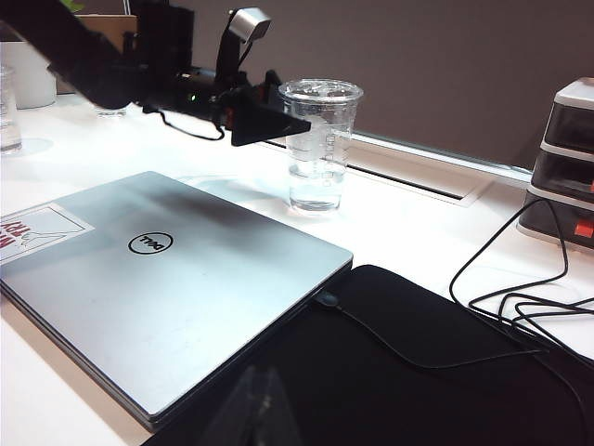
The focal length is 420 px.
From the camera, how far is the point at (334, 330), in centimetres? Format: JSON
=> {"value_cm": 32.5}
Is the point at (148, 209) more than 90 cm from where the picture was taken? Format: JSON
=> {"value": false}
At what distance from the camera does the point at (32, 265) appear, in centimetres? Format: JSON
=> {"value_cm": 36.7}
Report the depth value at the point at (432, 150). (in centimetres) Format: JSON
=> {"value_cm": 70.7}
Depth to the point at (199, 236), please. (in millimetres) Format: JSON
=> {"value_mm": 418}
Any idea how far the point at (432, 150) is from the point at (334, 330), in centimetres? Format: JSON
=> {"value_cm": 47.3}
